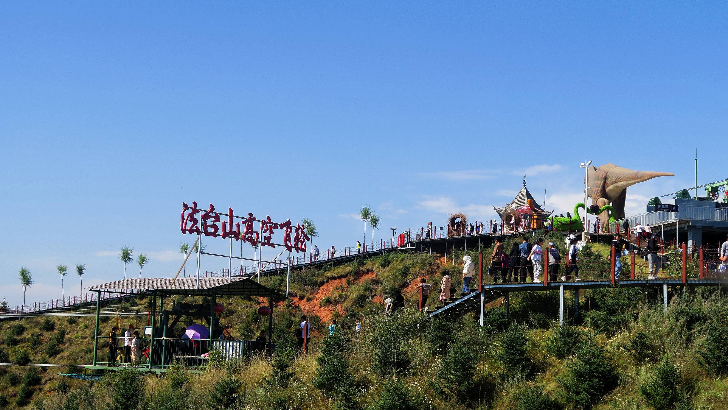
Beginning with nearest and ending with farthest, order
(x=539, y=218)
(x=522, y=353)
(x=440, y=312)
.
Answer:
(x=522, y=353) → (x=440, y=312) → (x=539, y=218)

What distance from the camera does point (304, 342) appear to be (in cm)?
2358

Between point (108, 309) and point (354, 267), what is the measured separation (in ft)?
62.3

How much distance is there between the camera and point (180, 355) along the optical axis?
23142 mm

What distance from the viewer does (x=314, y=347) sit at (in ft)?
83.8

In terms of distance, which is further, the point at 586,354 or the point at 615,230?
the point at 615,230

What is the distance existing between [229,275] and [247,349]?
254cm

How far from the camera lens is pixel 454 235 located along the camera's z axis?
47.9 meters

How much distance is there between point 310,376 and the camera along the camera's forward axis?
20247 mm

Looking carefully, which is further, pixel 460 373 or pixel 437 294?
pixel 437 294

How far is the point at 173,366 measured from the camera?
21415 millimetres

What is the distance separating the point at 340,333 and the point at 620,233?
791 inches

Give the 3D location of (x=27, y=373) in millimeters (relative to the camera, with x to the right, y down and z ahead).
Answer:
(-20624, 10346, 44651)

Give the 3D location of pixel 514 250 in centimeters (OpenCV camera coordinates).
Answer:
(481, 146, 2284)

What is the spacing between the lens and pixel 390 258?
49686 millimetres

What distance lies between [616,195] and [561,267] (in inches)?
704

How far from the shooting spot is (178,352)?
2330cm

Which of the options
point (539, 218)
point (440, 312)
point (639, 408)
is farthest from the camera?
point (539, 218)

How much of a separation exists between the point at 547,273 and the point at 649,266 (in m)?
3.10

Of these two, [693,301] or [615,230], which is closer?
[693,301]

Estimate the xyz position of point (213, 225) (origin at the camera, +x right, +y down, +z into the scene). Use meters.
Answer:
(-5.75, 0.77, 27.60)

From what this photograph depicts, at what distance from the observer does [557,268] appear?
21.9 m

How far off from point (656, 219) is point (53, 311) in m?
45.4
